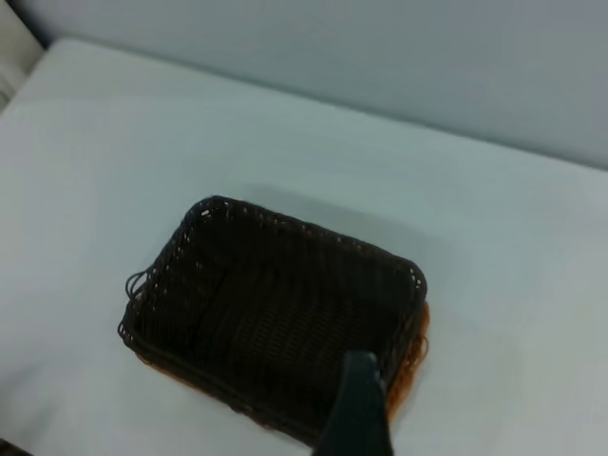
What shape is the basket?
The basket is rectangular with rounded corners.
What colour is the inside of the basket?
The inside of the basket is very dark, close to black.
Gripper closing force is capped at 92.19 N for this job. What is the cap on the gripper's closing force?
92.19 N
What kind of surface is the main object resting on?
A plain white flat surface
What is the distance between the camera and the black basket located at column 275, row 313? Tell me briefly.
Roughly 28.2 inches.
